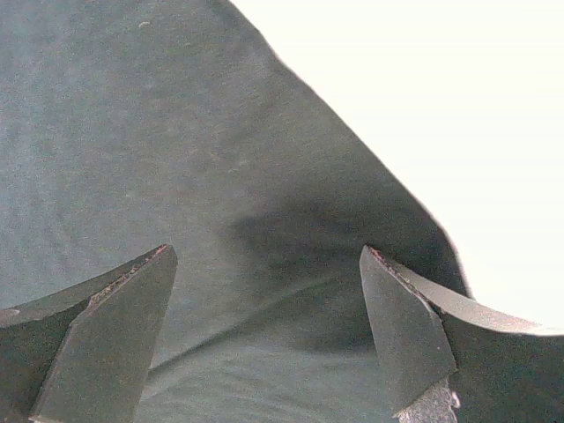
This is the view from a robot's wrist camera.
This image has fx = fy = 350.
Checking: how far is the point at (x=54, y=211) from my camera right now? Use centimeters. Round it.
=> 24
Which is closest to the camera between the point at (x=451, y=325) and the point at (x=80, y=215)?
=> point at (x=451, y=325)
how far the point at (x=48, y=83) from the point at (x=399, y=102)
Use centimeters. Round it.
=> 19
